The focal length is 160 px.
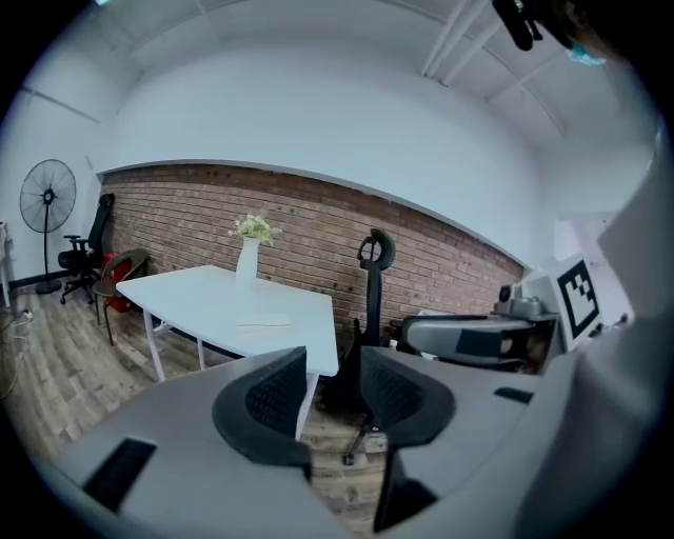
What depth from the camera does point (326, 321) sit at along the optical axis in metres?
0.587

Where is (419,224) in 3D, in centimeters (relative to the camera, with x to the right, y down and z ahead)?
(60.1, -31.9, 105.0)

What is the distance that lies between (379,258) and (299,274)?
0.596 metres

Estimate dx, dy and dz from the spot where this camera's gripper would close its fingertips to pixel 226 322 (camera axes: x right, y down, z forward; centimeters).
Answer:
(-31.9, 10.0, 27.9)

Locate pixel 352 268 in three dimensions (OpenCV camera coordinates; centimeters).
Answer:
(10.7, 0.1, 105.5)

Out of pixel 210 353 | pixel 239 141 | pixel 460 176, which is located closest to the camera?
pixel 239 141

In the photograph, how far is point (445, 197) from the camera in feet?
2.967

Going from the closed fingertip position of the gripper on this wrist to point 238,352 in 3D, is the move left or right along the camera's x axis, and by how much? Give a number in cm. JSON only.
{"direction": "left", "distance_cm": 23.3}

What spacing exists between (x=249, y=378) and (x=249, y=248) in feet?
2.257

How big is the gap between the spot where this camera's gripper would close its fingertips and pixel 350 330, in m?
1.079

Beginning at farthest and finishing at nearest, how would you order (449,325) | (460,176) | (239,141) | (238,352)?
(460,176), (239,141), (238,352), (449,325)

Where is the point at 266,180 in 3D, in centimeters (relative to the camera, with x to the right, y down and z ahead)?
(-46.5, -59.5, 94.2)

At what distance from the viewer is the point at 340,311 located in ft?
3.559

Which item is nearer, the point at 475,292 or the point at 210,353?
the point at 210,353

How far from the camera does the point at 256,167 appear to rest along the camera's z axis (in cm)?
87.1

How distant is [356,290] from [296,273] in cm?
41.9

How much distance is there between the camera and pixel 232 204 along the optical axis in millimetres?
944

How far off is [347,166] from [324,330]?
875 mm

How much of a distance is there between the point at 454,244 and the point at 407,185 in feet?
2.077

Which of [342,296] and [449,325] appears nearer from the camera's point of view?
[449,325]

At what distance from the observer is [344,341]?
1.121 metres

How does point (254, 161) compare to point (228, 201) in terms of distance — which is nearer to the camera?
point (254, 161)

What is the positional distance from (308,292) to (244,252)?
40.1 cm

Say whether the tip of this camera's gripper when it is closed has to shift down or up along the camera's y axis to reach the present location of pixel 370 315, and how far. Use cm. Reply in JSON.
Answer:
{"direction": "down", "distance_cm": 11.4}

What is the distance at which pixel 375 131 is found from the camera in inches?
32.08

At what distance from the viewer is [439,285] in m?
1.124

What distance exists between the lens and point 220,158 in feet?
2.518
